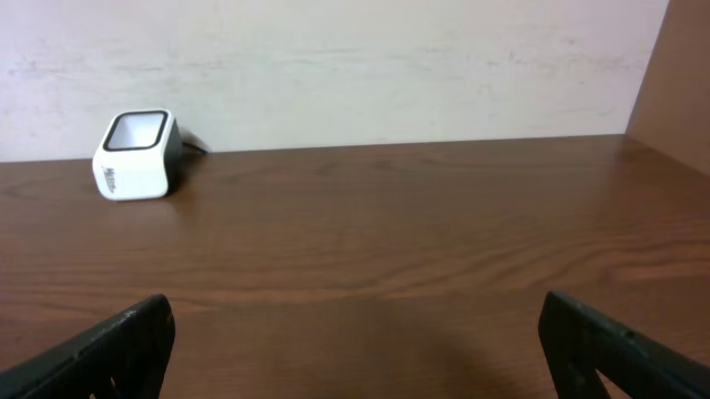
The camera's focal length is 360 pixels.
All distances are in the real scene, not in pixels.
**Question:** What's the length of the vector from the spot at pixel (503,64) to the spot at pixel (661,304)? Round it.
**Answer:** 15 inches

**Question:** Say the depth of the spot at pixel (708,200). Round it.
**Answer:** 17 inches

**Question:** How far back is the spot at pixel (402,121) relative to the spot at pixel (277,232), as seen by the camera? Round it.
**Answer:** 7 inches

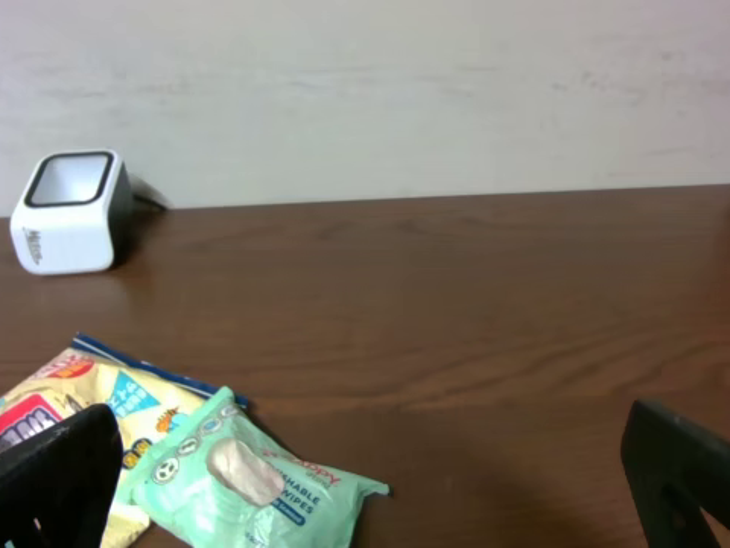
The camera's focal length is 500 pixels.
**Question:** What's the length of the vector from the spot at pixel (390,125) to the spot at pixel (414,425)? Round it.
**Answer:** 14 inches

**Question:** Say the depth of the spot at pixel (457,218). Round it.
**Answer:** 22 inches

**Question:** How far back is the spot at pixel (390,125) relative to the spot at pixel (631,446), as seen by the camera? Round it.
**Answer:** 18 inches

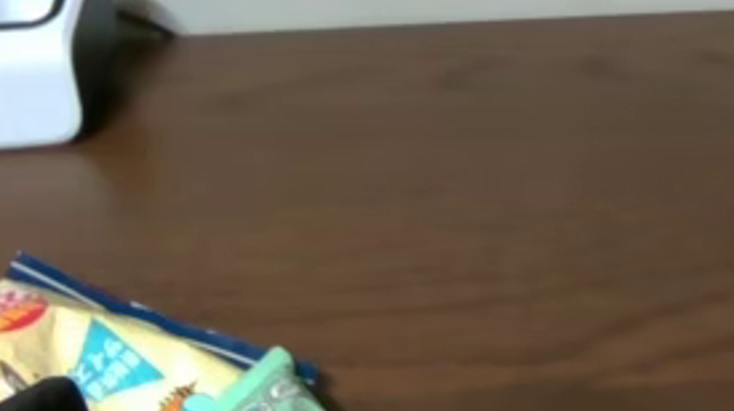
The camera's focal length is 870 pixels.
**Question:** What's the length of the vector from the spot at pixel (401,78) to the spot at pixel (241,348)? Round it.
**Answer:** 10 inches

**Question:** Say the depth of the spot at pixel (241,348). Round it.
**Answer:** 13 inches

**Question:** How far back is the spot at pixel (393,12) relative to the spot at pixel (484,252), as seen by the camera? Round it.
**Answer:** 8 inches

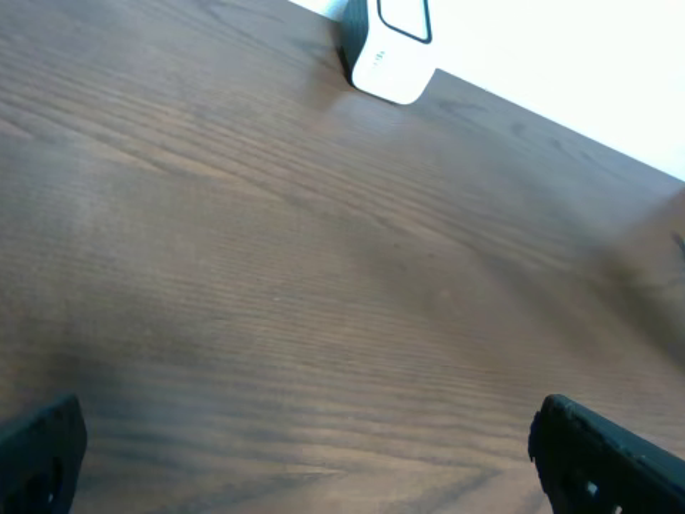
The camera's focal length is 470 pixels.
**Question:** What's the length of the vector from the spot at pixel (665,239) to the spot at pixel (371,491)? Round it.
**Answer:** 26 inches

**Question:** Say the depth of the spot at pixel (371,491). Round it.
**Answer:** 9 inches

